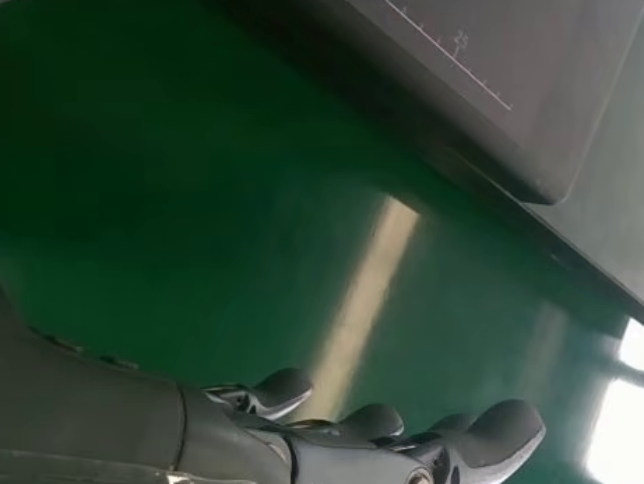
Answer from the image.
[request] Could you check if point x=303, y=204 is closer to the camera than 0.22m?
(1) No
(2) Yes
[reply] (1) No
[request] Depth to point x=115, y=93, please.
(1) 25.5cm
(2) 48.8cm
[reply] (1) 25.5cm
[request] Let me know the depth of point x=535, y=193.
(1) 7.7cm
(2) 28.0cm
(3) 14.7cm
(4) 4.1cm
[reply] (2) 28.0cm
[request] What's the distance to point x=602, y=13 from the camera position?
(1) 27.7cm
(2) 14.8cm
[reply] (1) 27.7cm
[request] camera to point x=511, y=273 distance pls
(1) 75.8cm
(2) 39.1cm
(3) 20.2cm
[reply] (2) 39.1cm
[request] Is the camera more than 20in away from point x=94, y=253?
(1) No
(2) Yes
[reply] (1) No
